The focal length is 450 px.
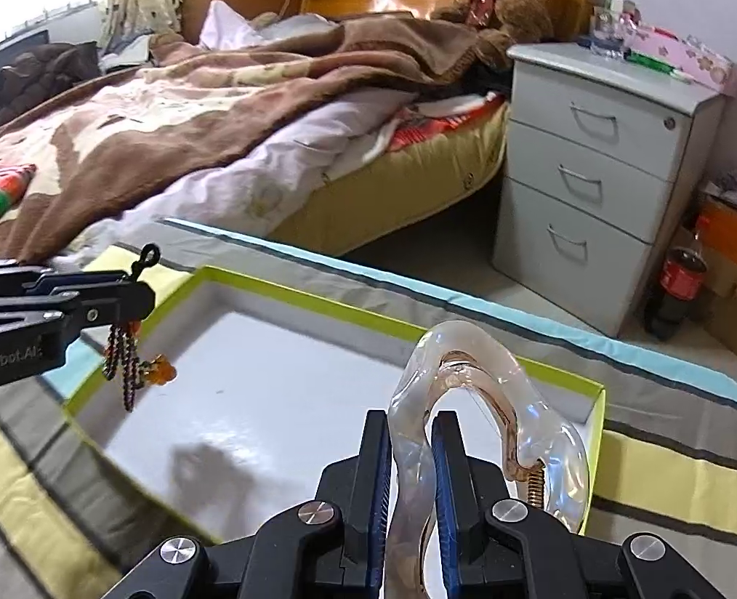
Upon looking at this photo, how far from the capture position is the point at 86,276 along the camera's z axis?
0.601 feet

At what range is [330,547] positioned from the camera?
71 millimetres

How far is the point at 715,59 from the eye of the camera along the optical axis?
667mm

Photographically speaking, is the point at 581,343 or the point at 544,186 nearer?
the point at 581,343

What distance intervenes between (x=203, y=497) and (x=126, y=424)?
78 mm

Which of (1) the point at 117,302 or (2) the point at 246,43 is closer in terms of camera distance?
(1) the point at 117,302

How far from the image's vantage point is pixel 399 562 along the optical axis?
8.7 centimetres

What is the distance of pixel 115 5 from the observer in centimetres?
183.6

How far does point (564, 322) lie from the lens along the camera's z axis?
38.86 inches

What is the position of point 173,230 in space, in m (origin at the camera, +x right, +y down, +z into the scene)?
(-0.198, -0.070, 0.420)

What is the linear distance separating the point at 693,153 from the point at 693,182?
134mm

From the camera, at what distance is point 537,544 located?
0.063 m

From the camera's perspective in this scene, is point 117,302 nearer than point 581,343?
Yes

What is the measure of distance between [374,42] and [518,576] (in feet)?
3.678

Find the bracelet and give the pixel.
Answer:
(127,360)

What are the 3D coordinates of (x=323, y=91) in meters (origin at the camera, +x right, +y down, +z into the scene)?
(-0.089, -0.384, 0.763)

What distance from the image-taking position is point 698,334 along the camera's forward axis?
909 millimetres

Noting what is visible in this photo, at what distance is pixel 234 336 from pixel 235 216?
0.358 meters
